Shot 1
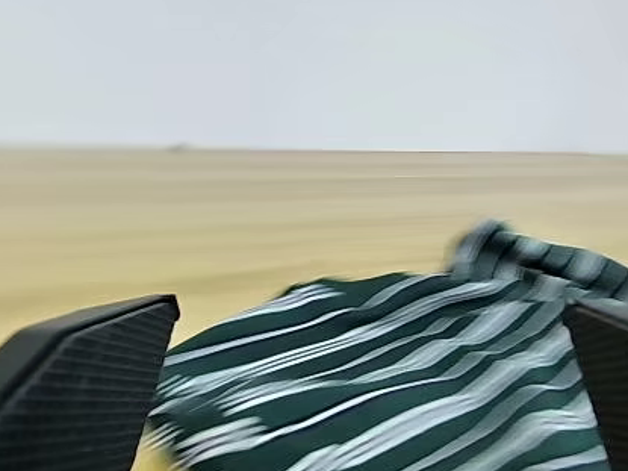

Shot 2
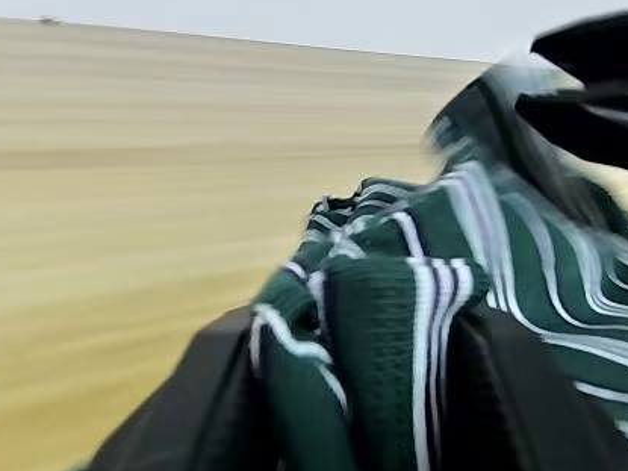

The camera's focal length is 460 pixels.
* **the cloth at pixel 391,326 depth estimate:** 0.072 m.
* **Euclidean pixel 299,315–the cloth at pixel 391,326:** 0.016 m.
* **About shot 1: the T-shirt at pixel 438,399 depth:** 0.214 m.
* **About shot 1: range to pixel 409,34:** 0.662 m.
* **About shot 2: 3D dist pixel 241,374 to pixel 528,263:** 0.095 m.
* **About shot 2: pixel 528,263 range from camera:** 0.127 m.
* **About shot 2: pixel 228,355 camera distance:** 0.070 m.
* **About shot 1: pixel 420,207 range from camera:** 0.517 m.
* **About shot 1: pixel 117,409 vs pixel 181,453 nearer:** Pixel 117,409.
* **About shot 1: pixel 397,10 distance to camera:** 0.644 m.
